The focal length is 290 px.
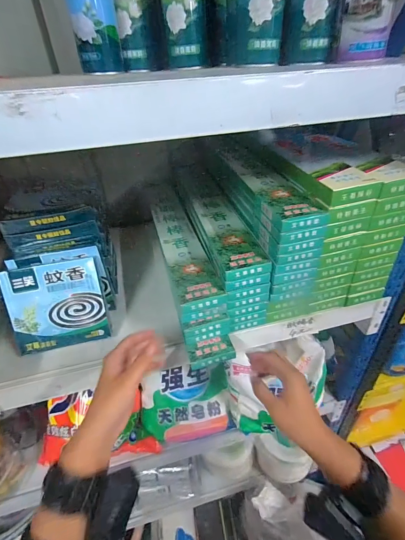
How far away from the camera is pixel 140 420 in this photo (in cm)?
68.1

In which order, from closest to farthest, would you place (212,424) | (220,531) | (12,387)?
(12,387) → (212,424) → (220,531)

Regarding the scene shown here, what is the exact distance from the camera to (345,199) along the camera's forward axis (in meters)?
0.394

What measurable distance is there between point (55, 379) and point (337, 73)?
62.2 cm

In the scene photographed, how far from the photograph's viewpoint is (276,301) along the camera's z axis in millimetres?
478

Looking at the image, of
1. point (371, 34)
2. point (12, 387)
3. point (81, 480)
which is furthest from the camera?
point (12, 387)

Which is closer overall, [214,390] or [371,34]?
[371,34]

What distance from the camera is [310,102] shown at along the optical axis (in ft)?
1.486

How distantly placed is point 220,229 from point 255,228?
0.064 m

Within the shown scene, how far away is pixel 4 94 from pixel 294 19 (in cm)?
37.4

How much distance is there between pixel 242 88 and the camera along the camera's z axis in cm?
45.8

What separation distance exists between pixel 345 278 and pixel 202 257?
24.7 cm

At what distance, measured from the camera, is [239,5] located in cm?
38.2

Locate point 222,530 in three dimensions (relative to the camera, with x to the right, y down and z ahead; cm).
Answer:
(7.4, 91.7, 103.8)

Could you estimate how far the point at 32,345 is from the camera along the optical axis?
1.519 feet

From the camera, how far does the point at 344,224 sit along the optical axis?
16.51 inches

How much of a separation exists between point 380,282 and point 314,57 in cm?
38.4

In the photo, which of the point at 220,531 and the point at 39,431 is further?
the point at 220,531

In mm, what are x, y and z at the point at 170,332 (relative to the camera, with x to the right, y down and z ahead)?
(-57, 113, 535)

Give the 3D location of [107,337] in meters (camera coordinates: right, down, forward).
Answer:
(-0.155, 0.111, 0.487)

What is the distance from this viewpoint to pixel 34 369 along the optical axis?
0.476 metres

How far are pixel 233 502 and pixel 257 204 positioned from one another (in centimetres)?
111.6
